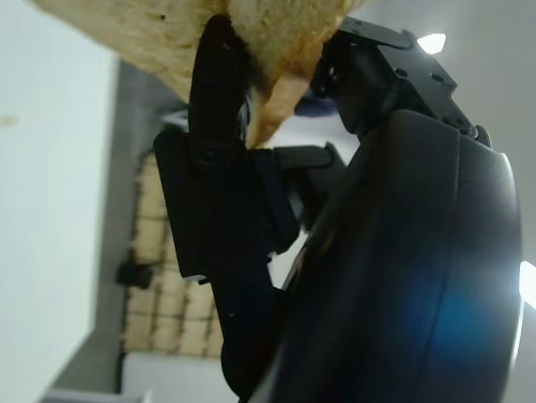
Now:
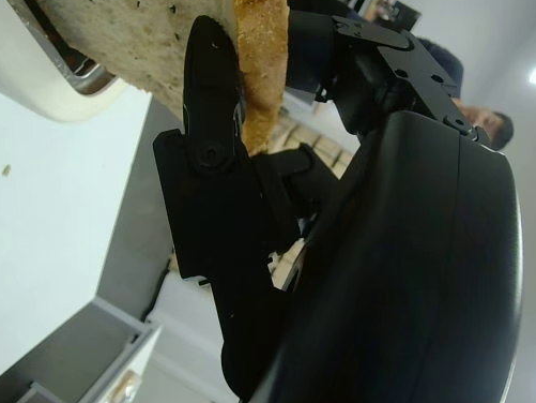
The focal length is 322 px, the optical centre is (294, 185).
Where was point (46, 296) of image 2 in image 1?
[49, 319]
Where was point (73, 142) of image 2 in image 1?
[55, 105]
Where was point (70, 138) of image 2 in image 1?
[52, 100]
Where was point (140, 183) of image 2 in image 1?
hidden
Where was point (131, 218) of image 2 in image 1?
hidden
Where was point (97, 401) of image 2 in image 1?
out of view
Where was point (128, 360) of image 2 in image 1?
out of view
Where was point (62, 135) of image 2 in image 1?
[46, 93]
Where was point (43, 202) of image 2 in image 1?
[36, 178]
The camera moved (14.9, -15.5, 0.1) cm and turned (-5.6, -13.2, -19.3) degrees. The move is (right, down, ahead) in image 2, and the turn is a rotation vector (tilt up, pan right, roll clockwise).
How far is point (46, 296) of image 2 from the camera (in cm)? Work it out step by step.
Same point in image 1: (49, 319)
Lens distortion: small
Without the rotation = (49, 319) rotated by (5.6, 13.2, 19.3) degrees = (133, 206)
Disparity in y = 206 - 296 = -90 px
Pixels from centre = 206 - 185 = 21 px
Depth = (focal length × move down - pixels from centre × move ahead) / disparity = (322 × (-15.5) - 21 × 0.1) / (-90) = (-4991 - 2.1) / (-90) = -4993.1 / (-90) = 55.5 cm
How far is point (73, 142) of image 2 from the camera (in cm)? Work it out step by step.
Same point in image 1: (55, 105)
Lens distortion: small
Without the rotation = (55, 105) rotated by (5.6, 13.2, 19.3) degrees = (187, 25)
Disparity in y = 25 - 142 = -117 px
Pixels from centre = 25 - 185 = -160 px
Depth = (focal length × move down - pixels from centre × move ahead) / disparity = (322 × (-15.5) - (-160) × 0.1) / (-117) = (-4991 - (-16)) / (-117) = -4975 / (-117) = 42.5 cm
